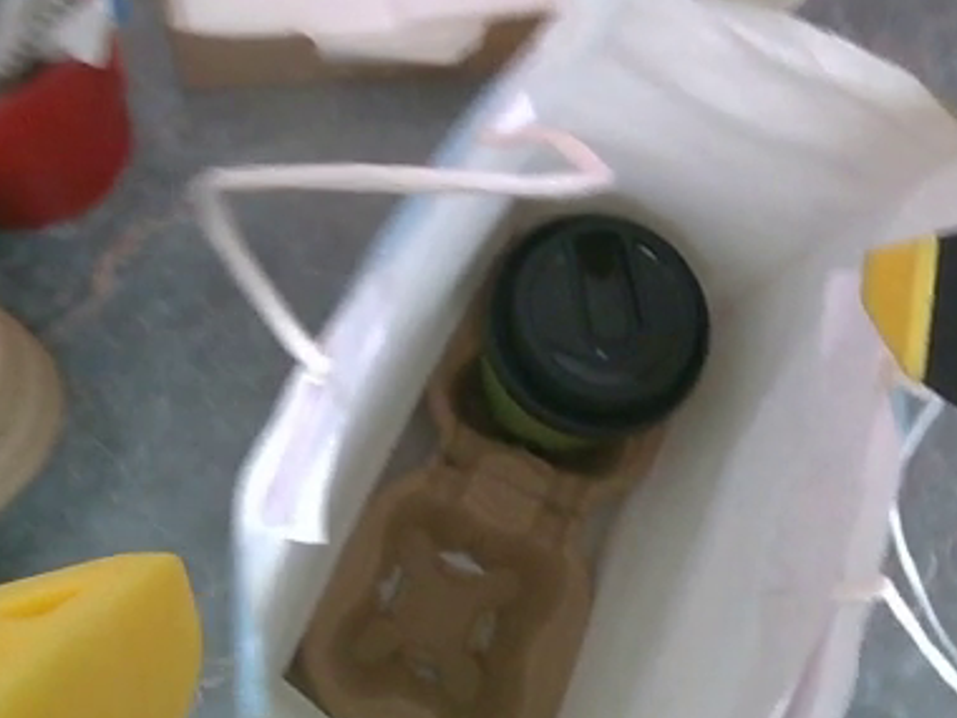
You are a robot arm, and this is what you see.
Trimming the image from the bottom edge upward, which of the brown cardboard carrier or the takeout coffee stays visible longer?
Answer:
The takeout coffee
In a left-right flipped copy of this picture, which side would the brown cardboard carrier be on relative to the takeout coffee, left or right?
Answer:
Right
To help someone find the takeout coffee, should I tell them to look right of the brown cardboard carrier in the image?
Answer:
Yes
